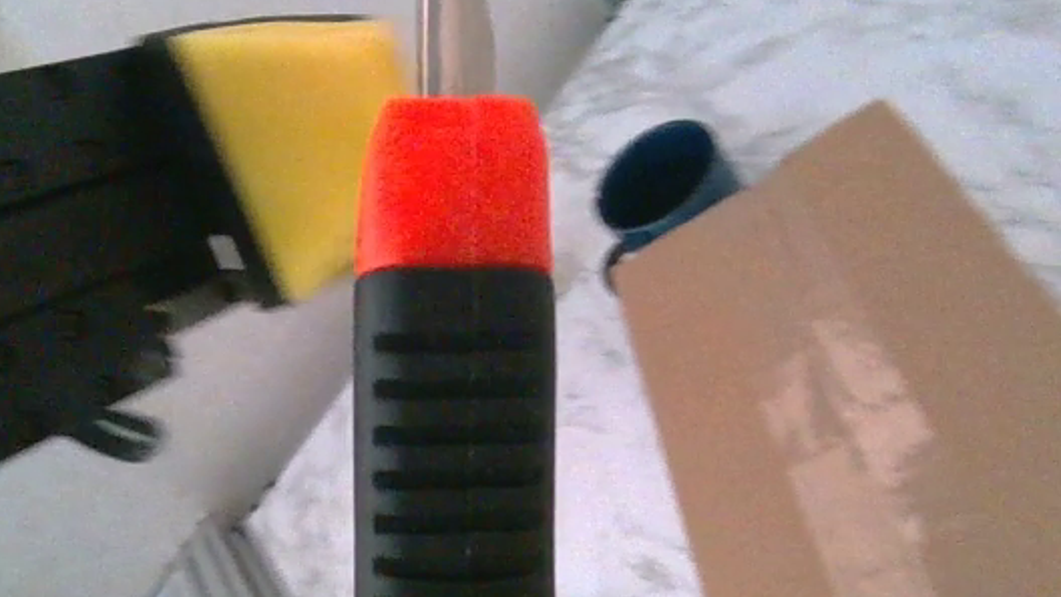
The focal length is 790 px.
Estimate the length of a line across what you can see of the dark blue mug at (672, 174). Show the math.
Physical size ≈ 8.6 cm
Endpoints: (605, 222), (717, 143)
Size in the image = √((717 − 605)² + (222 − 143)²) = 137 px
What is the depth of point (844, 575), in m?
0.241
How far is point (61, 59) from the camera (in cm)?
63.5
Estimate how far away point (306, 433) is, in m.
0.877
